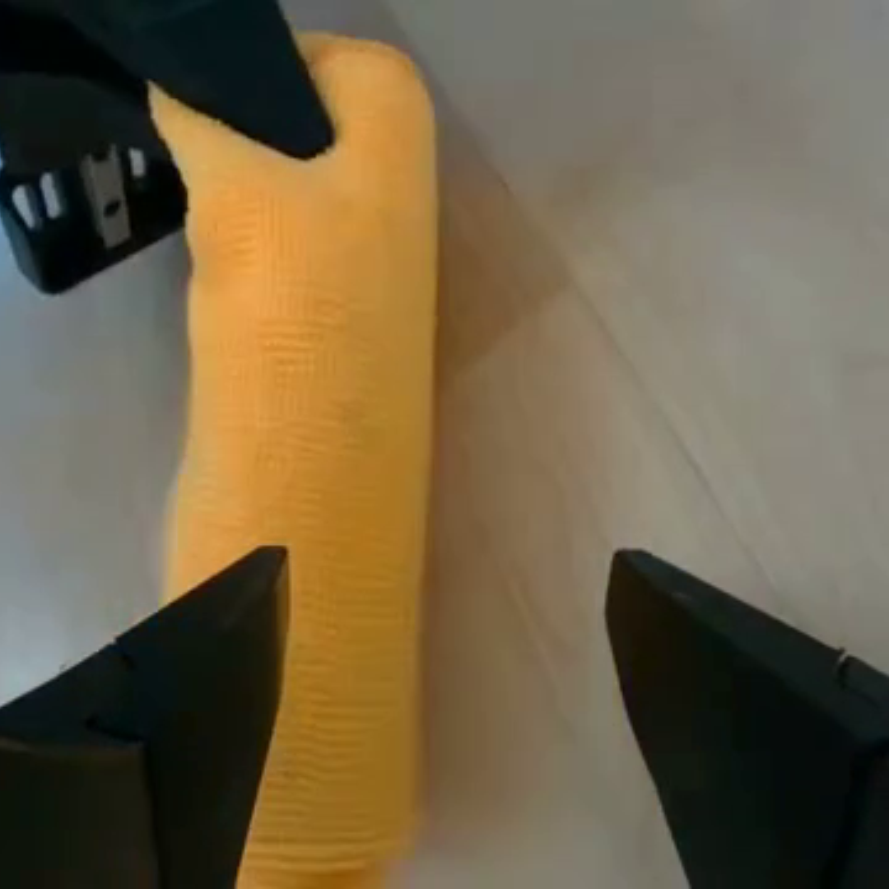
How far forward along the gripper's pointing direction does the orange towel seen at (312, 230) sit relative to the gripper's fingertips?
About 4.9 cm
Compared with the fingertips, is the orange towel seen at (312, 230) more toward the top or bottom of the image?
Top
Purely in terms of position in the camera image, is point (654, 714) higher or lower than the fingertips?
Lower
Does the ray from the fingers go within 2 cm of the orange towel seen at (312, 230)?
No
